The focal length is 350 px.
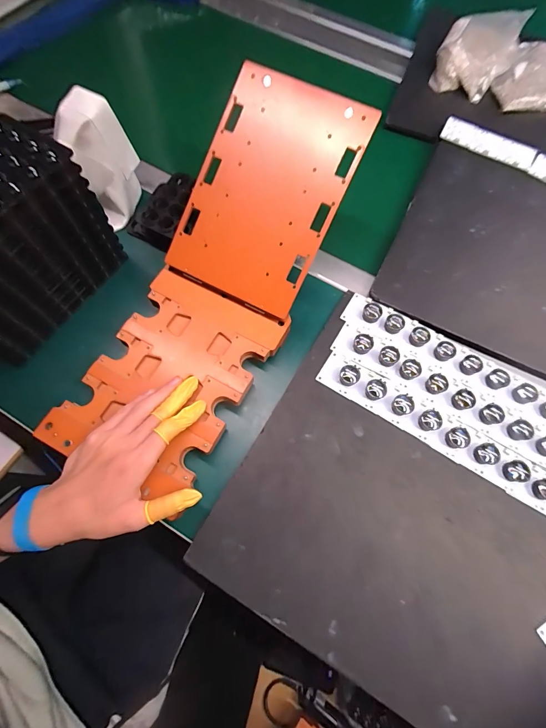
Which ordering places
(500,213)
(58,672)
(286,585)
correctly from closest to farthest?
(286,585)
(58,672)
(500,213)

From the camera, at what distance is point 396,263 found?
1.499 ft

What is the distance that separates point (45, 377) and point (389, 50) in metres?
0.78

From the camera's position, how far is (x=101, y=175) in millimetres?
437

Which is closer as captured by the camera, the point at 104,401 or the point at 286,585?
the point at 286,585

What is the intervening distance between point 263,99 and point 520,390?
436 mm

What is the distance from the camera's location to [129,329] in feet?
1.30

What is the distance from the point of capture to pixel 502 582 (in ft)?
1.13

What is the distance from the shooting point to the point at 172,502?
32.1 cm

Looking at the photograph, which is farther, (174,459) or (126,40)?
(126,40)

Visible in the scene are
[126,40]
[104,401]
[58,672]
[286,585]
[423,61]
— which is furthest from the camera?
[126,40]

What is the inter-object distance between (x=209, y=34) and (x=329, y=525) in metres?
0.93

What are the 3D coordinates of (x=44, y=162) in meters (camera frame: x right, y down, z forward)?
(-0.211, -0.186, 0.323)

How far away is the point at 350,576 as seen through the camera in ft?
1.11

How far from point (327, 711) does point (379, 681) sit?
576 mm

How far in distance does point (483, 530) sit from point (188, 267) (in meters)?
0.43

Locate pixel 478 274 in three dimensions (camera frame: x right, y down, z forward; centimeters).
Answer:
(27.1, -11.7, 45.9)

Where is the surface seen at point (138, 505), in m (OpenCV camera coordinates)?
(-0.123, 0.129, 0.317)

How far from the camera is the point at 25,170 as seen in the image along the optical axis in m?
0.32

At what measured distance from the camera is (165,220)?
45.3 cm

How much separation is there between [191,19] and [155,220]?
567 mm

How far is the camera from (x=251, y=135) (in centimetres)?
38.2

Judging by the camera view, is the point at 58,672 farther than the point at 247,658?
No
